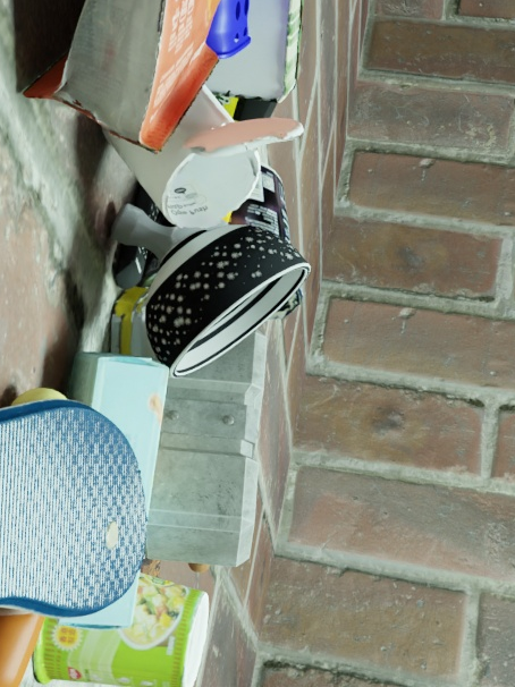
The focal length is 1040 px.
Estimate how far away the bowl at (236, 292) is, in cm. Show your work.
Endpoints: (153, 357), (291, 245)
Actual size ~ 12.2 cm
Apparent size = sqrt((291 - 153)**2 + (357 - 245)**2) = 178 px
Depth = focal length * actual size / apparent size = 1040 * 12.2 / 178 = 71.3 cm
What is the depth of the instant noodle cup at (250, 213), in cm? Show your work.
Endpoints: (142, 278), (283, 184)
Actual size ~ 14.5 cm
Apparent size = sqrt((283 - 142)**2 + (278 - 184)**2) = 169 px
Depth = focal length * actual size / apparent size = 1040 * 14.5 / 169 = 89.2 cm
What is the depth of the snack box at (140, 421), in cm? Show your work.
Endpoints: (123, 356), (89, 628)
Actual size ~ 18.2 cm
Apparent size = sqrt((123 - 89)**2 + (628 - 356)**2) = 274 px
Depth = focal length * actual size / apparent size = 1040 * 18.2 / 274 = 69.1 cm
